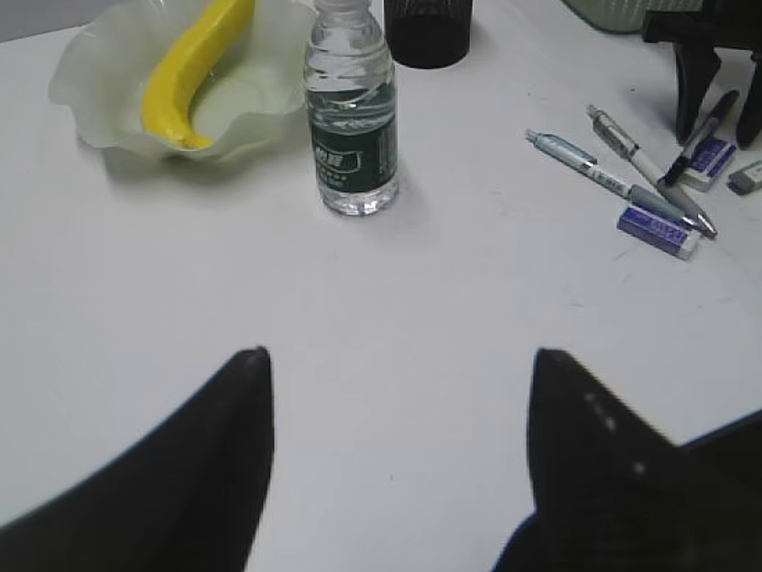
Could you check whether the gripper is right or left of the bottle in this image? right
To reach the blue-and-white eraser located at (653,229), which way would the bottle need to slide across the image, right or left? right
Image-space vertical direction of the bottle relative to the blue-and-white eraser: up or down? up
